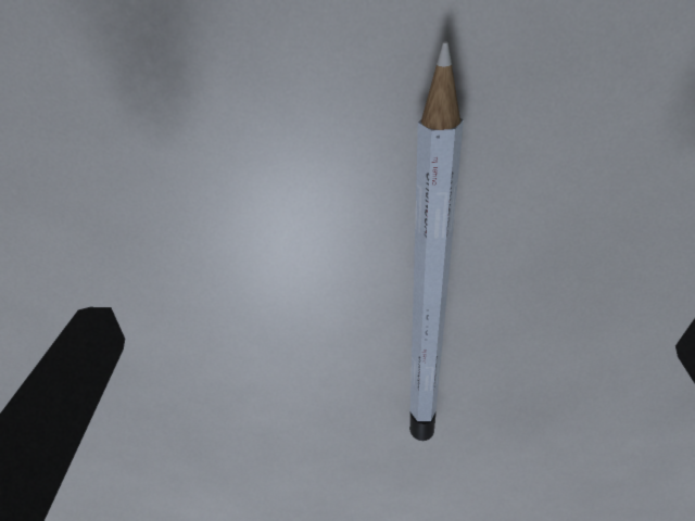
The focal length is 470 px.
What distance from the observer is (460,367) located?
0.528ft

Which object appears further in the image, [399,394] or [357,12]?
[399,394]

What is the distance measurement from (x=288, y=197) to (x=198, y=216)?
0.024 m

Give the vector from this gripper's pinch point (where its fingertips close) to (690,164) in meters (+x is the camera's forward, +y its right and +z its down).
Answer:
(0.017, 0.068, -0.035)

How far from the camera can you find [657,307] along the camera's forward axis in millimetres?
140

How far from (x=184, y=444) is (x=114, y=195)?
126mm

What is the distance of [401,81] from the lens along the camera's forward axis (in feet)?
0.317

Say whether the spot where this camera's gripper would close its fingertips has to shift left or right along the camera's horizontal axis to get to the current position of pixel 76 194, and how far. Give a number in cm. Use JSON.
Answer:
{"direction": "left", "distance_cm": 7.7}

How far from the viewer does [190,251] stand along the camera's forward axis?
128mm

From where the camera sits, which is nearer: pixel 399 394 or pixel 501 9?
pixel 501 9

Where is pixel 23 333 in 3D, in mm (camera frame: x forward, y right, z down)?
(152, -104, 24)

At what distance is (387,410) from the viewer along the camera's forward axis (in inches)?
7.08

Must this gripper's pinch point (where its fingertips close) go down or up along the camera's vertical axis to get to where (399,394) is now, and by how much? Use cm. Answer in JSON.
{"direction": "down", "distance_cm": 3.6}

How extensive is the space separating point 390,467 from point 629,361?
4.27 inches

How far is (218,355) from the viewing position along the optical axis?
6.24 inches

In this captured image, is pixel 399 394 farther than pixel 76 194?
Yes

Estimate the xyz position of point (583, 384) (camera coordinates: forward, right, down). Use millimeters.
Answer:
(166, 83, 44)

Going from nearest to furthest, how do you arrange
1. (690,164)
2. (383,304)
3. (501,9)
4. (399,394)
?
(501,9) → (690,164) → (383,304) → (399,394)

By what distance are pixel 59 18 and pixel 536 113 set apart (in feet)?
0.317

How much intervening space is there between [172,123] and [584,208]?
99 mm

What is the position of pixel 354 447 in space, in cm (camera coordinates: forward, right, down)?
(19.9, 0.3, 7.9)

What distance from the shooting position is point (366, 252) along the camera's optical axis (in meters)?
0.127

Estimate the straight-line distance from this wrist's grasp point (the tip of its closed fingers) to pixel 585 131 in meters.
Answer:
0.060

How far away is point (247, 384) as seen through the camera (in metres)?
0.170

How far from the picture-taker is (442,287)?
12.4cm

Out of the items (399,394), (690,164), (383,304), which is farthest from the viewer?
(399,394)

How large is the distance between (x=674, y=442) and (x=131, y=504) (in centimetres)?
25.3
